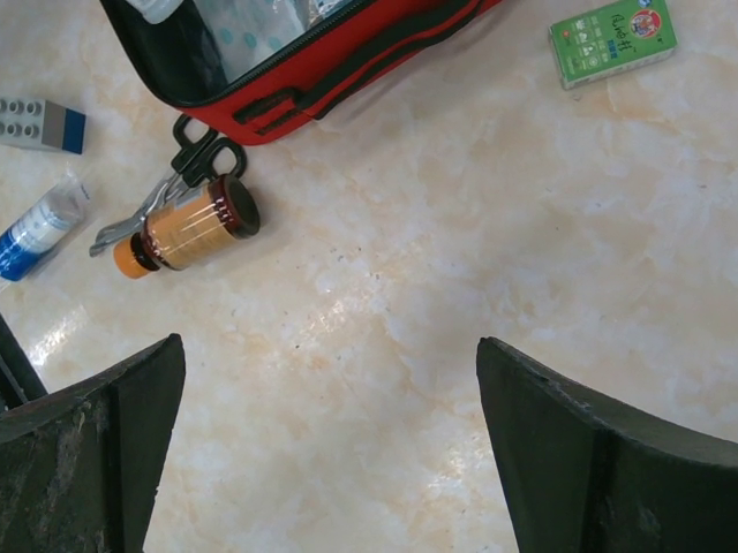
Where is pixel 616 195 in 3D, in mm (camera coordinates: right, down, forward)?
(145, -48, 300)

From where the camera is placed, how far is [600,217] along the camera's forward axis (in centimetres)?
30.2

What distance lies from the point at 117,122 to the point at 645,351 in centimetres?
39.7

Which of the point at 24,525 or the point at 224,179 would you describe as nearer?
the point at 24,525

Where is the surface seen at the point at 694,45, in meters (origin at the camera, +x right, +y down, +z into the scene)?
(0.184, -0.131, 0.290)

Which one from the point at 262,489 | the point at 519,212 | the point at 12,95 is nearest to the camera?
the point at 519,212

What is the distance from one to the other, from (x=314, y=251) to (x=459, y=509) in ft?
0.637

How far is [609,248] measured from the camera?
0.301 metres

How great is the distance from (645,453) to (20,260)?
16.79 inches

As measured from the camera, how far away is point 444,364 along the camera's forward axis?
0.323 meters

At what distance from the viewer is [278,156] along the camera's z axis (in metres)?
0.344

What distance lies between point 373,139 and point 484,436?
0.204 m

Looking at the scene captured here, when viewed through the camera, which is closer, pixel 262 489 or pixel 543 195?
pixel 543 195

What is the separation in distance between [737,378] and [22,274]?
0.493 metres

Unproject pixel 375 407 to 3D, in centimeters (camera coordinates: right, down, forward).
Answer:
(0.4, 8.8, 33.3)

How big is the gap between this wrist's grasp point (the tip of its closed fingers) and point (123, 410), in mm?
61

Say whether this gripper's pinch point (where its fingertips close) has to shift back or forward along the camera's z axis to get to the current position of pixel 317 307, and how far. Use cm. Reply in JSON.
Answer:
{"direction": "forward", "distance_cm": 19.2}

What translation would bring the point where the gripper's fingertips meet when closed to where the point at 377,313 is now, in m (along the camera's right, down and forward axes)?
(0.017, 0.003, 0.183)

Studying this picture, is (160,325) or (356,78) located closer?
(356,78)

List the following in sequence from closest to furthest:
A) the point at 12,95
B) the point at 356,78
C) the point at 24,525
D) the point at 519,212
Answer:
the point at 24,525, the point at 356,78, the point at 519,212, the point at 12,95

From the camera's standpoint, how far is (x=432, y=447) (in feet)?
1.069

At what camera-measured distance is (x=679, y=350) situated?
0.295 m

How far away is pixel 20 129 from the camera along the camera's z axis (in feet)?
1.129

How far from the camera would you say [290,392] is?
1.135ft

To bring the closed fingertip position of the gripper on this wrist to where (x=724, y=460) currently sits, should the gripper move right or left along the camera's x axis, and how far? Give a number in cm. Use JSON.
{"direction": "right", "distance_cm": 5.7}

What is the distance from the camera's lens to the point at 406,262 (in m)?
0.327

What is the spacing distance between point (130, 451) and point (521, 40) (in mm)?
309
